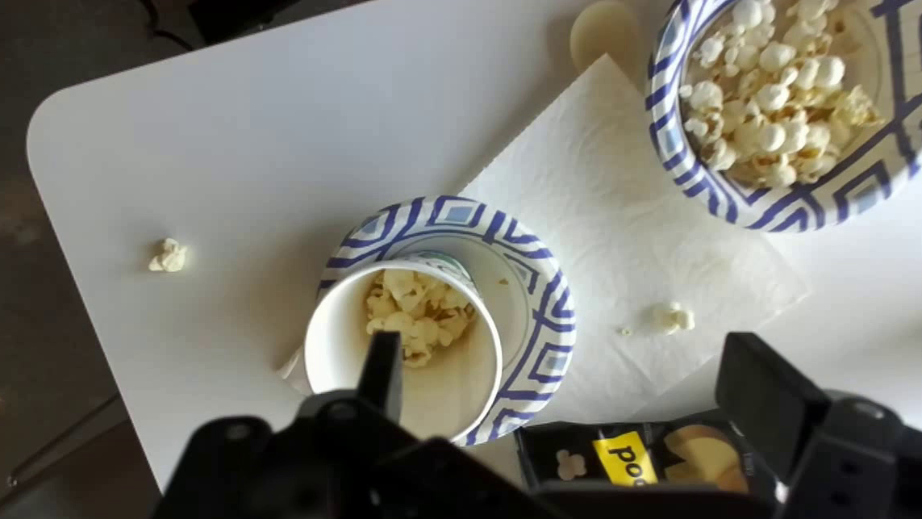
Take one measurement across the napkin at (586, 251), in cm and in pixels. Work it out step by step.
True size ≈ 18.1 cm
Opposite edges: (501, 153), (691, 372)
Size in the image = √((691 - 501)² + (372 - 153)²) = 290 px
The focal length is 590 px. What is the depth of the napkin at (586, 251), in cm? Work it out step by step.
Depth = focal length × true size / size in the image = 590 × 18.1 / 290 = 36.8 cm
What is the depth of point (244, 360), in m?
0.401
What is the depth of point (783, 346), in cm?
36.4
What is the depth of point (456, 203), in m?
0.326
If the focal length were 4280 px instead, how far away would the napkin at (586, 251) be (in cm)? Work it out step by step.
Depth = focal length × true size / size in the image = 4280 × 18.1 / 290 = 267.1 cm
